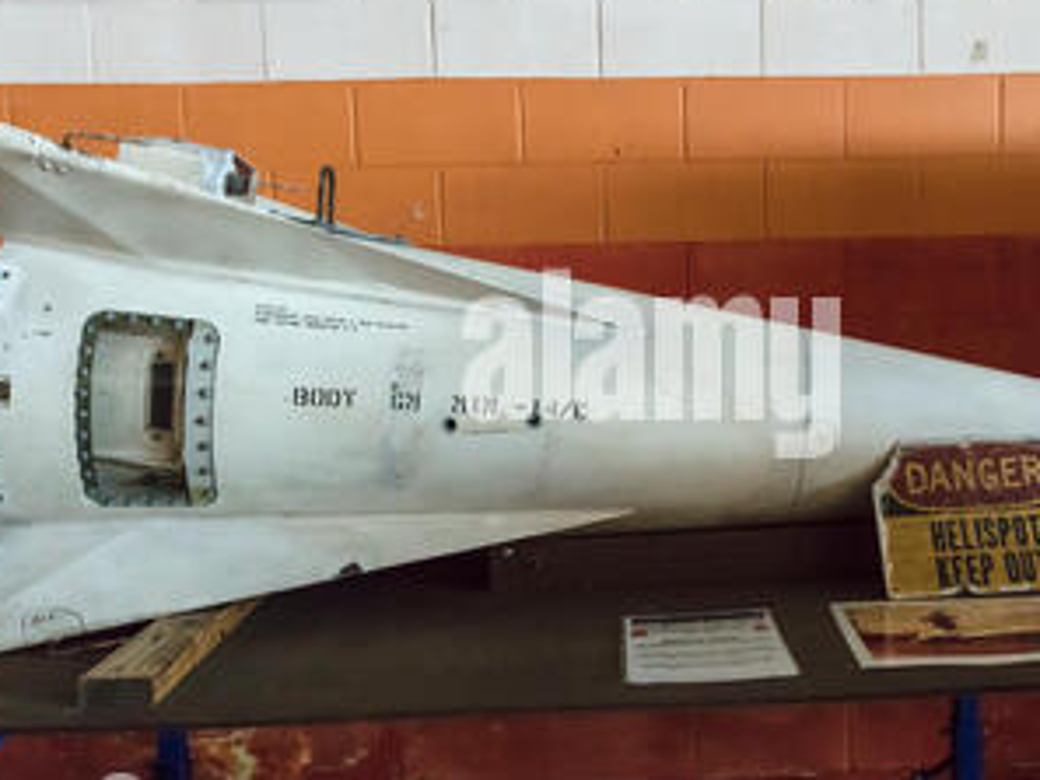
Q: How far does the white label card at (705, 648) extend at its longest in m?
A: 0.26 m.
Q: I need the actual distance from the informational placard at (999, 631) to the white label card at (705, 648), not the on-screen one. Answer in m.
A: 0.48 m.
